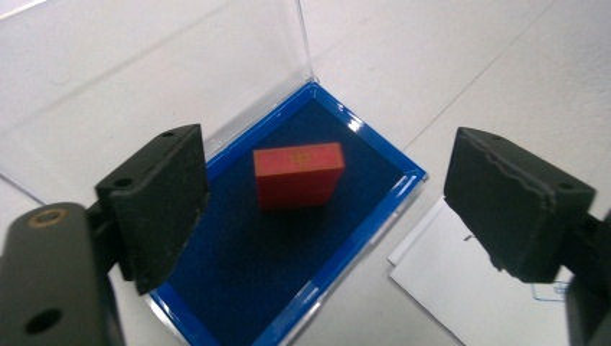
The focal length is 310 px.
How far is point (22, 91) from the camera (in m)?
0.179
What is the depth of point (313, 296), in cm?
13.4
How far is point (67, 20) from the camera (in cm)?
20.3
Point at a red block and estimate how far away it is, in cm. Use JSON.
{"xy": [299, 173], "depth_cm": 11.4}
